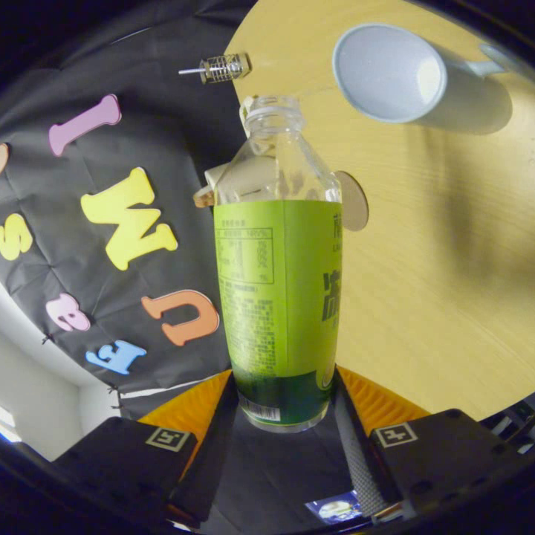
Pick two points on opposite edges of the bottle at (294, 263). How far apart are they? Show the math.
Actual size ≈ 5.2 cm
Edges: (217, 265), (341, 263)
Apparent size = sqrt((341 - 217)^2 + (265 - 263)^2) = 124 px
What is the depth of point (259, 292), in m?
0.091
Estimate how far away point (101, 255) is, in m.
0.713
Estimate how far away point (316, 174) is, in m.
0.089
